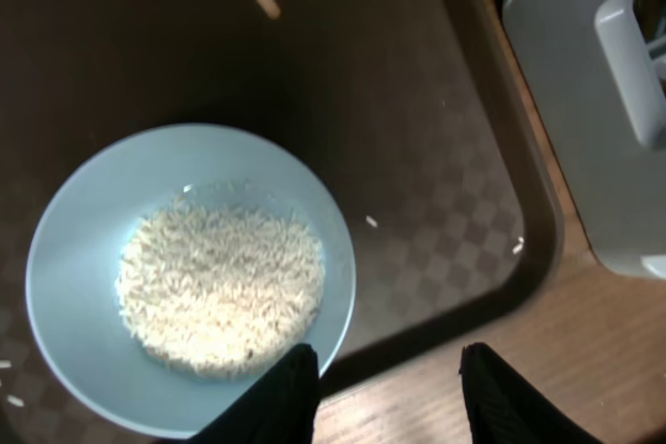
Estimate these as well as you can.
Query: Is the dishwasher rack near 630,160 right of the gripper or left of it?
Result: right
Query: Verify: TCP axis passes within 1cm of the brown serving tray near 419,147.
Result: no
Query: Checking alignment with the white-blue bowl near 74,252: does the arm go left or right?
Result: left
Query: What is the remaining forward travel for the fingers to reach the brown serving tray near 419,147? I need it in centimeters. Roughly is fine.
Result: 14cm
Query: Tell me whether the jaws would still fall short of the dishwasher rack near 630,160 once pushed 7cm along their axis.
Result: yes
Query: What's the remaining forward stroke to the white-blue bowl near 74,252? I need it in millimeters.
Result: 65mm
